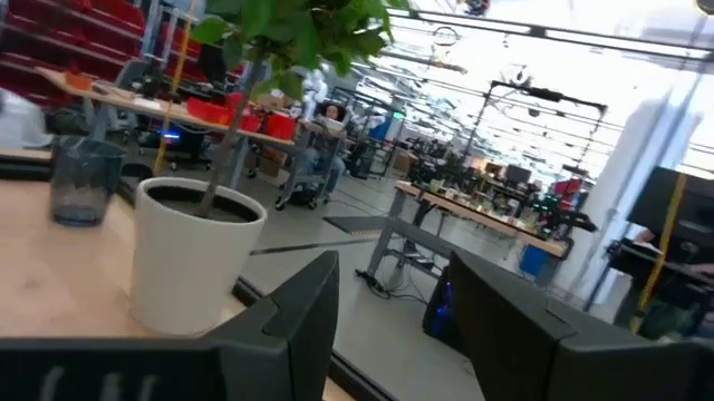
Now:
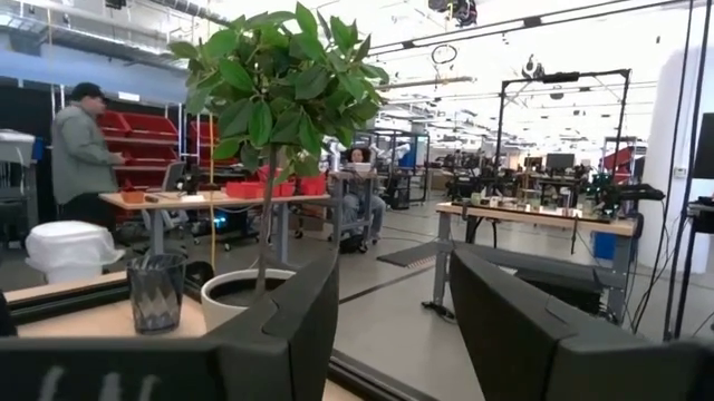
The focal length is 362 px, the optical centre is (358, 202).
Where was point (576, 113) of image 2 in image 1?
[544, 134]
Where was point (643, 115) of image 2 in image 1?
[600, 154]
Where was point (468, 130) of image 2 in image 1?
[443, 121]
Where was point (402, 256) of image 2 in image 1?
[347, 222]
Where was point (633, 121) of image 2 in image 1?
[590, 158]
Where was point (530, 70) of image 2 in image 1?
[519, 80]
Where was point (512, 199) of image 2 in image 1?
[466, 196]
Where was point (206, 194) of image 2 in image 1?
[164, 104]
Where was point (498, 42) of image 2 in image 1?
[498, 42]
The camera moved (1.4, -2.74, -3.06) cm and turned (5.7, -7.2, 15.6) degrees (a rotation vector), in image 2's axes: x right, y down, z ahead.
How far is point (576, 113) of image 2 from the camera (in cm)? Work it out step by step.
Match in image 1: (544, 134)
Lens distortion: small
With the camera's turn undone = (544, 134) rotated by (-5.7, 7.2, -15.6) degrees = (578, 111)
Shift in x = 578 − 576 = 2 px, too small to triangulate
Depth ≈ 383.5 cm
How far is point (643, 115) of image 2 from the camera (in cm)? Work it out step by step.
Match in image 1: (600, 154)
Lens distortion: small
With the camera's turn undone = (600, 154) rotated by (-5.7, 7.2, -15.6) degrees = (647, 113)
Shift in x = 647 − 643 = 4 px, too small to triangulate
Depth ≈ 356.6 cm
